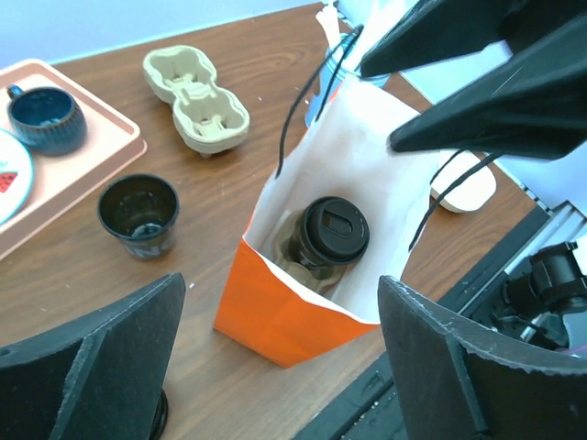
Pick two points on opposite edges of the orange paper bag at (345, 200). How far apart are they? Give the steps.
Actual size: about 32.3 cm
Opposite edges: (274, 361), (392, 96)
Size in pixels = sqrt((392 - 274)^2 + (361 - 96)^2) = 290 px
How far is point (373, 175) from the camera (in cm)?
41.9
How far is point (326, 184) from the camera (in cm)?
47.1
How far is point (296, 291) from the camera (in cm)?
24.3
